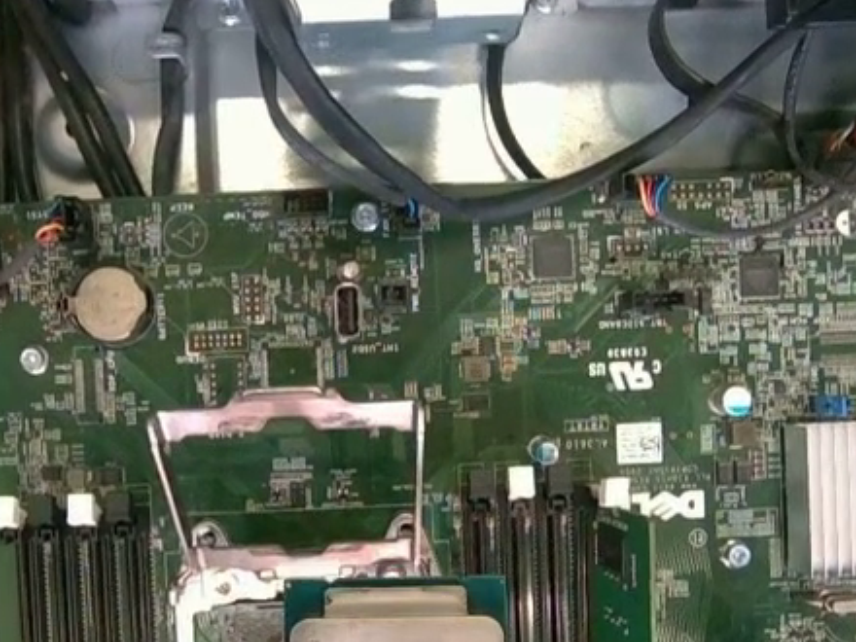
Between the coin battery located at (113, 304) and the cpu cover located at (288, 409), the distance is 0.056m.
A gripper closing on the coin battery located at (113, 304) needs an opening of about 0.021m.
